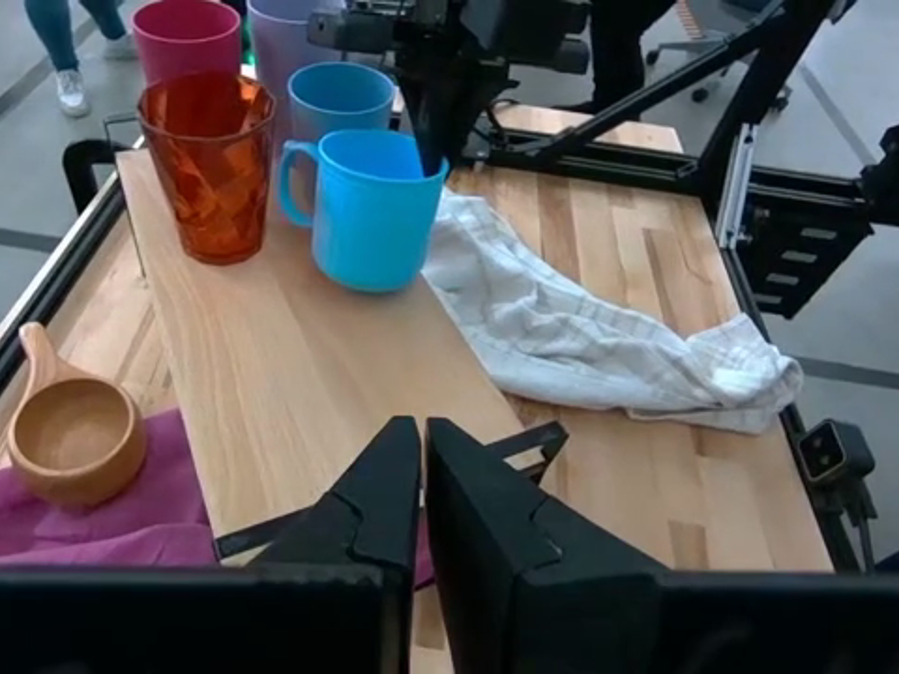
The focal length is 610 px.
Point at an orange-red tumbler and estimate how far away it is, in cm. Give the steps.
Location: (206, 167)
Edges: (205, 73), (205, 263)
Span in pixels = 263 − 73 = 190 px
Actual span ≈ 13.2 cm
Depth = focal length × actual span / span in pixels = 610 × 13.2 / 190 = 42.4 cm
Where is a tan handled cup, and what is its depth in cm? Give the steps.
Location: (72, 440)
Edges: (20, 410), (141, 424)
Span in pixels = √((141 − 20)² + (424 − 410)²) = 122 px
Actual span ≈ 9.1 cm
Depth = focal length × actual span / span in pixels = 610 × 9.1 / 122 = 45.5 cm
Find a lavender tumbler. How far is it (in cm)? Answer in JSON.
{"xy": [287, 29], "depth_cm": 44.8}
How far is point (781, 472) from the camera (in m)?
0.545
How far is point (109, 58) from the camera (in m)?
2.804
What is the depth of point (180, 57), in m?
0.415
